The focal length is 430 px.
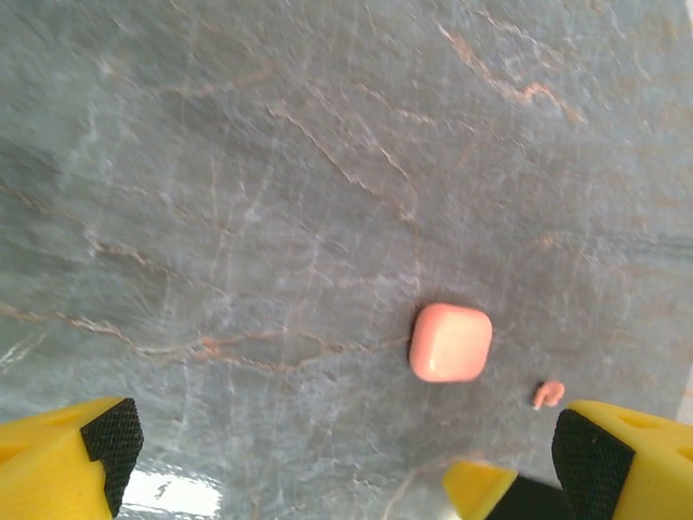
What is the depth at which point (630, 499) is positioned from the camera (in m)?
0.07

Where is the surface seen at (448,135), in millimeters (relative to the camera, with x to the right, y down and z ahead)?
(62, -72, 244)

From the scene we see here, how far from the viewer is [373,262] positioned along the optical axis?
0.722ft

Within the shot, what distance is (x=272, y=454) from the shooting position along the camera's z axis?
7.78 inches

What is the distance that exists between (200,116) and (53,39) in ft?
0.16

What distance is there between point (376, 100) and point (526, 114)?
0.14 meters

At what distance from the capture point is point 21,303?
5.18 inches

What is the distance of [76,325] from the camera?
0.14m

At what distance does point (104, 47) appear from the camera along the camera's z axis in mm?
136

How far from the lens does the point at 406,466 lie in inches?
10.22

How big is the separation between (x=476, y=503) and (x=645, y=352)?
0.45 metres

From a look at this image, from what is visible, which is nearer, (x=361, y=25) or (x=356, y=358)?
(x=361, y=25)

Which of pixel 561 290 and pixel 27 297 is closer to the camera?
pixel 27 297

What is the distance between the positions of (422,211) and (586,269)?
0.752 ft

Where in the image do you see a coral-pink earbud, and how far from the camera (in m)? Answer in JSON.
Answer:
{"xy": [549, 393], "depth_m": 0.351}

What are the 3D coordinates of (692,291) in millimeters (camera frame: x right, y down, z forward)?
(514, 45, 618)

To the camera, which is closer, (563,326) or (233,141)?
(233,141)

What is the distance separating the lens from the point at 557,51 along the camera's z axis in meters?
0.30
